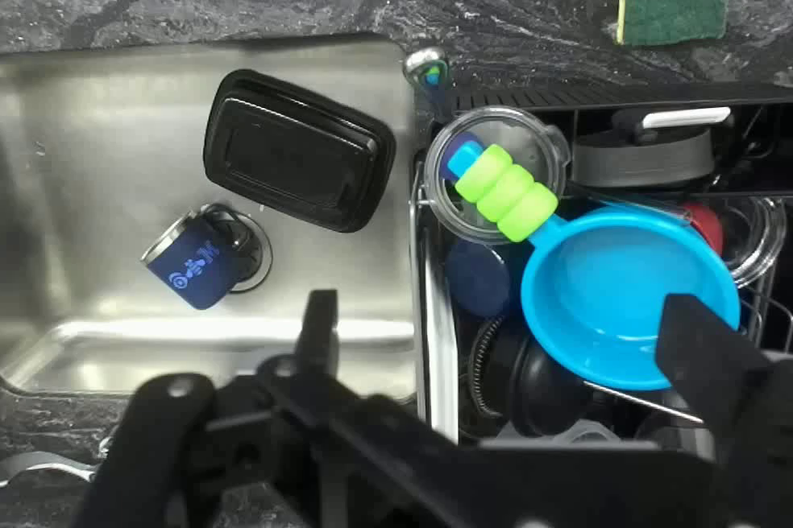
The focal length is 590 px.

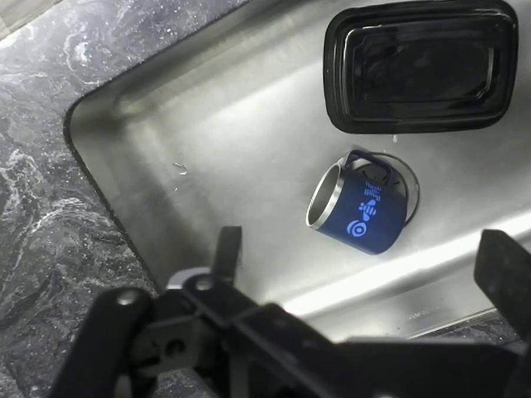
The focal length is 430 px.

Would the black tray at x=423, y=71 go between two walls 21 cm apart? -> yep
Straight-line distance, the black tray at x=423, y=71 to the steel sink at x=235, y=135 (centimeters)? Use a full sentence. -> The actual distance between the black tray at x=423, y=71 and the steel sink at x=235, y=135 is close to 24.5 cm.
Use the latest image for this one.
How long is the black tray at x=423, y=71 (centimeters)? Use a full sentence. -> Along its longest axis, the black tray at x=423, y=71 measures 21.4 cm.
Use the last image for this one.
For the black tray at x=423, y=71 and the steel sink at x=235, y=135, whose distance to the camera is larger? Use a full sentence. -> Looking at the black tray at x=423, y=71 and the steel sink at x=235, y=135, the one further back is the steel sink.
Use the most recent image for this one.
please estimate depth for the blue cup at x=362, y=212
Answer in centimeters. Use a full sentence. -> The camera is separated from the blue cup at x=362, y=212 by 51.0 cm.
